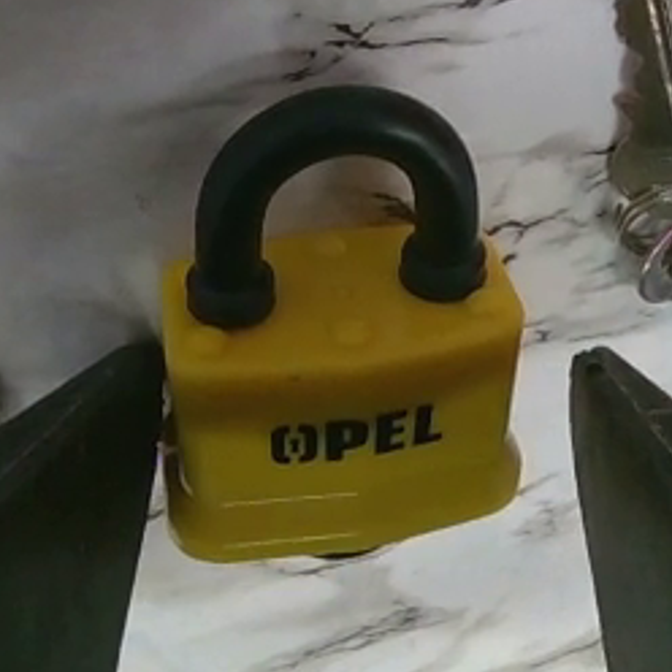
**Question:** I'm wondering whether the padlock at pixel (337, 359) is less wide than 30 millimetres.
A) No
B) Yes
**Answer:** A

**Question:** Along the viewing direction, how far away is the padlock at pixel (337, 359)?
A) 125 millimetres
B) 78 millimetres
C) 49 millimetres
D) 199 millimetres
**Answer:** A

